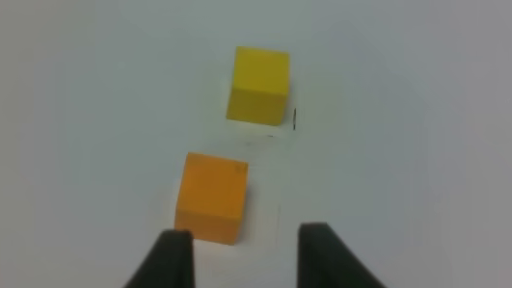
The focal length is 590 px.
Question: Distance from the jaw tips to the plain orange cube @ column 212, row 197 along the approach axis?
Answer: 8.1 inches in the pointing direction.

